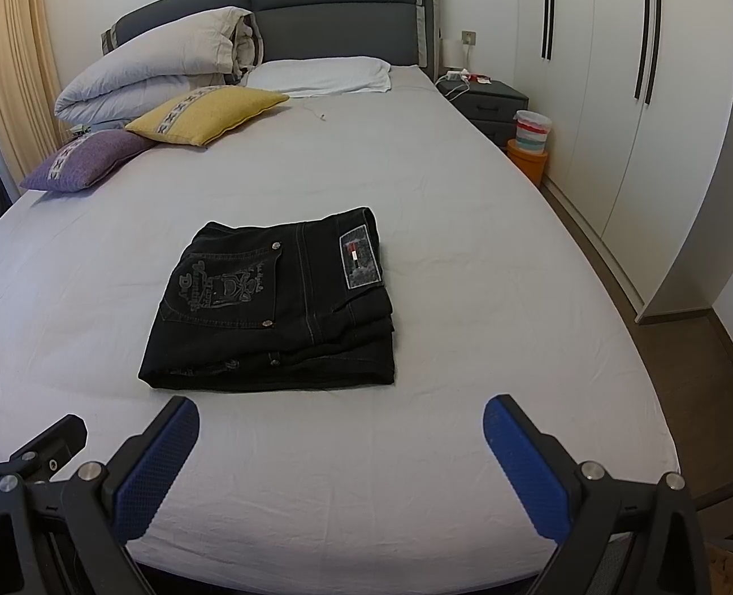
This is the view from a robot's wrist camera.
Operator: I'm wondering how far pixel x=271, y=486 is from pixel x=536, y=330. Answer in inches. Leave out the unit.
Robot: 12.8
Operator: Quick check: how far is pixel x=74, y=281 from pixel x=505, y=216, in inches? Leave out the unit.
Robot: 29.9
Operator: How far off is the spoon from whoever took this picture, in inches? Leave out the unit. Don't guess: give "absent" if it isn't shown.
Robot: absent
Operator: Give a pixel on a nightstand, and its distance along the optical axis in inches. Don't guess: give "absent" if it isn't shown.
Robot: x=490, y=102, 64.7 in
